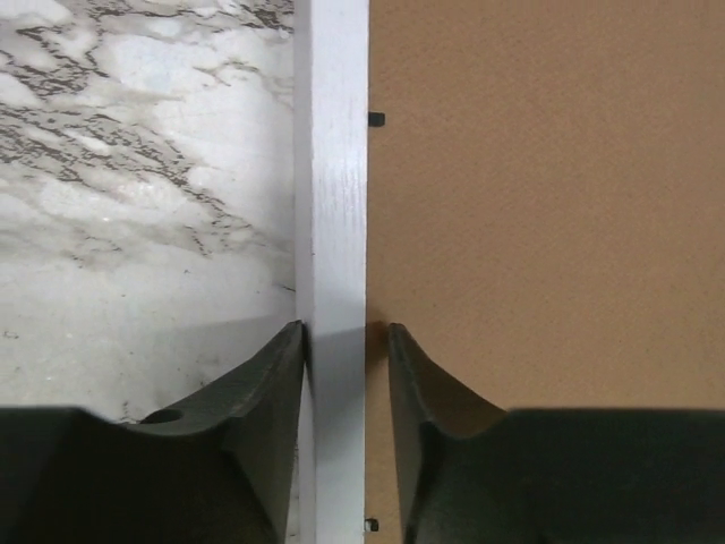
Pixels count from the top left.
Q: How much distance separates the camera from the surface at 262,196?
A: About 15.2 cm.
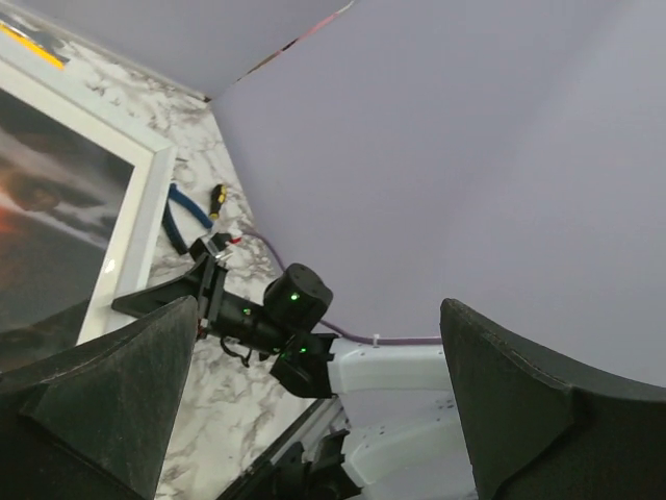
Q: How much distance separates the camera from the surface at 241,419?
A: About 63.2 cm.
